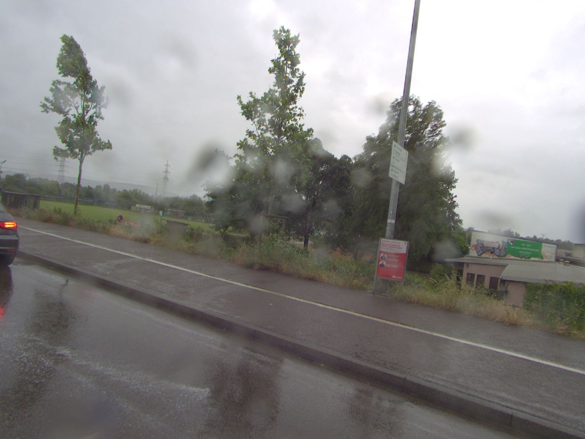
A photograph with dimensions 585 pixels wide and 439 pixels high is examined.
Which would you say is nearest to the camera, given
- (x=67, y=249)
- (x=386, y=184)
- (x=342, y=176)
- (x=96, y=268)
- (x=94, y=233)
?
(x=96, y=268)

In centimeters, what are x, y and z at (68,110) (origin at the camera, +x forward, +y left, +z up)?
(1707, 1038, 485)

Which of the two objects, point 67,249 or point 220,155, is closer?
point 67,249

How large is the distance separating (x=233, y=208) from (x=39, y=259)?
3940 cm

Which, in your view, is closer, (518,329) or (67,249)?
(518,329)

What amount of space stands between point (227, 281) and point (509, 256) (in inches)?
2037

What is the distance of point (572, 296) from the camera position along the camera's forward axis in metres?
15.3

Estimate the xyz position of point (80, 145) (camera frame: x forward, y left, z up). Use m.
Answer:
(18.19, 10.49, 3.52)

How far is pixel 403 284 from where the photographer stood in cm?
940

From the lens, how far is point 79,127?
55.9 feet

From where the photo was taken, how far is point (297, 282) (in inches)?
337

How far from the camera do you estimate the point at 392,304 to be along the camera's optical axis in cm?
730

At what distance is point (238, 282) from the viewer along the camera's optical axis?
781cm

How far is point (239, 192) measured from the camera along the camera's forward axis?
142 ft

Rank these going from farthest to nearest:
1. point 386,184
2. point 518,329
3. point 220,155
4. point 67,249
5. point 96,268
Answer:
point 220,155 > point 386,184 > point 67,249 > point 96,268 > point 518,329

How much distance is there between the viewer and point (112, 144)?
17.5 meters

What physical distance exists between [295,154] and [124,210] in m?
25.6

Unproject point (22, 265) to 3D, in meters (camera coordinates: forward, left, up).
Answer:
(6.91, 5.09, -0.83)

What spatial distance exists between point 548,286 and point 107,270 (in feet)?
57.2

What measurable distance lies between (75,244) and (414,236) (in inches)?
1161

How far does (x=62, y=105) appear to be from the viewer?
17.2 metres

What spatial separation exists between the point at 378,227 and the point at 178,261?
25520mm

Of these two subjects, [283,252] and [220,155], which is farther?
[220,155]
